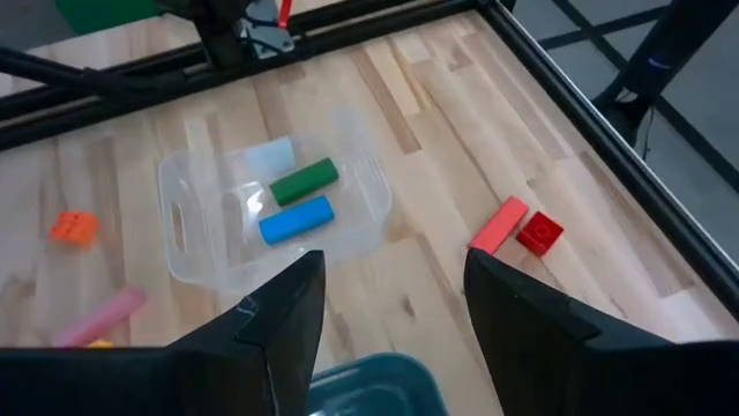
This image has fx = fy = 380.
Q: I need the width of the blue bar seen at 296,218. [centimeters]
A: 2.9
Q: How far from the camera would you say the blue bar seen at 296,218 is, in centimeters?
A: 39.1
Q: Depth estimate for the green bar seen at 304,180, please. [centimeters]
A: 41.1
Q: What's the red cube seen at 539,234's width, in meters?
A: 0.032
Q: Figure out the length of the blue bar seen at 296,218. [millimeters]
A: 78
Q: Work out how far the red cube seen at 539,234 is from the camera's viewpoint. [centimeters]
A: 37.0
